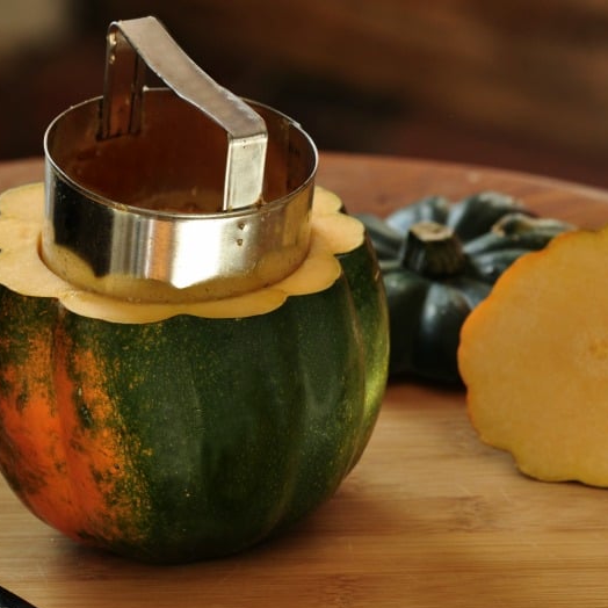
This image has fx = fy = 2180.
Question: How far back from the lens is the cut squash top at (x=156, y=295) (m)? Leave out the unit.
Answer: 0.56

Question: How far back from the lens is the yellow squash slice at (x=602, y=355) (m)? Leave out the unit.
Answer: 0.65

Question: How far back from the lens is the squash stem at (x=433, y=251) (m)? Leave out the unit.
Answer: 0.71

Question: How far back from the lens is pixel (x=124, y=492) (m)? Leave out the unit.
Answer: 0.57

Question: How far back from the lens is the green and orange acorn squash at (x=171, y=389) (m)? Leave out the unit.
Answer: 0.56

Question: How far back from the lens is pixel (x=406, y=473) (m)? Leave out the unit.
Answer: 0.65

